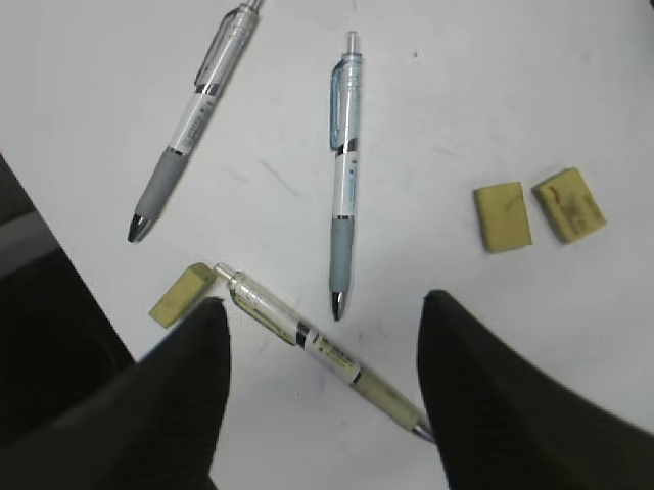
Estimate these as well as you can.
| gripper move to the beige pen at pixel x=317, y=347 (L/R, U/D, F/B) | Left 0.1 in, down 3.6 in, forward 4.4 in |
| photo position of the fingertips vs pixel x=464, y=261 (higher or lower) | Lower |
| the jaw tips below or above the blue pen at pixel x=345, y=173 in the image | Below |
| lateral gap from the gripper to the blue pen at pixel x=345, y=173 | Right 0.5 in |
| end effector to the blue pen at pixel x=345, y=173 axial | 5.7 in |
